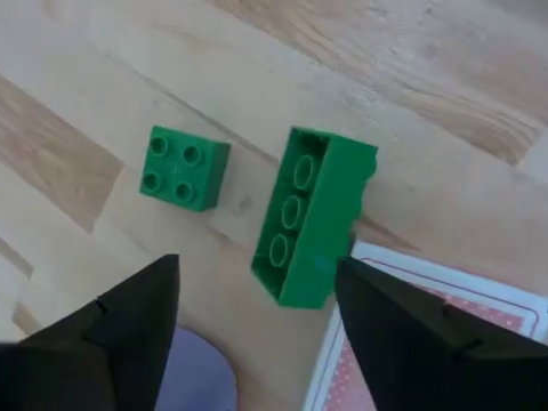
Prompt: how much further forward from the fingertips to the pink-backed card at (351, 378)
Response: about 1.8 centimetres

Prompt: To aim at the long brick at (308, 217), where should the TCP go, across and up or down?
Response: 1.9 centimetres to the right and 0.7 centimetres up

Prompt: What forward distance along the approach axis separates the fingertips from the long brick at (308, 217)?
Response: about 2.4 centimetres

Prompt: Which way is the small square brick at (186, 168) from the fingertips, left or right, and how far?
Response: 2.7 centimetres to the left

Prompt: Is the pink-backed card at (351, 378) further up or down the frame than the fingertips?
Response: down

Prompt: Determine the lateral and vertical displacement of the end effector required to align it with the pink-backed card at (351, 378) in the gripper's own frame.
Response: 4.0 centimetres to the right and 6.1 centimetres down

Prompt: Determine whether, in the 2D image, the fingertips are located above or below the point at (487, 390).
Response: above

